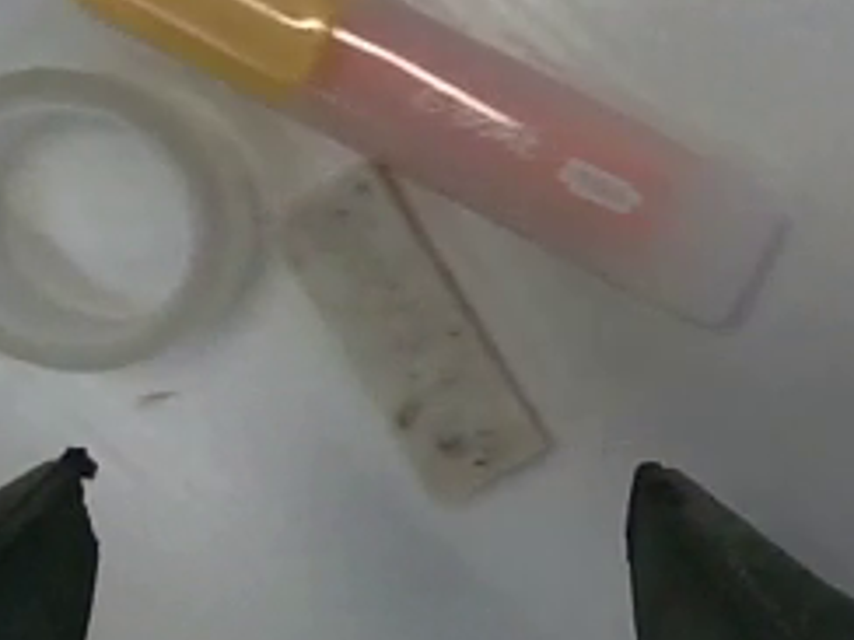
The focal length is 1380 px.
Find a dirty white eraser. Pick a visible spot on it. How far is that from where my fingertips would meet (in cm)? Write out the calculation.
Where the fingertips would meet: at (354, 499), depth ~ 14.9 cm
Dirty white eraser: at (358, 253), depth ~ 21.7 cm
Forward = object depth - fingertip depth = 21.7 - 14.9 = 6.8 cm
Right of the fingertips ~ -0.2 cm
Down from the fingertips ~ -3.0 cm
Total distance = sqrt(forward**2 + right**2 + down**2) = sqrt(6.8**2 + (-0.2)**2 + (-3.0)**2) = 7.4 cm
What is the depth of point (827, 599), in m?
0.10
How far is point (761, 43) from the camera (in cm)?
21.2
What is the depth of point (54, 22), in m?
0.23
